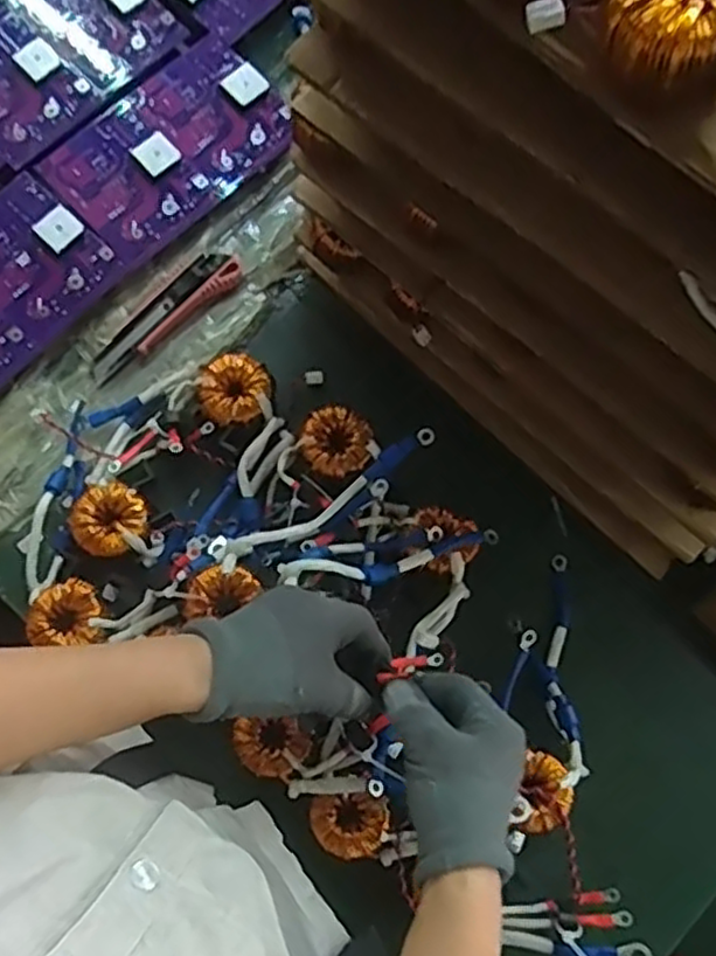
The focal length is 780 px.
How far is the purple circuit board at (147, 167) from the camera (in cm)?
66.2
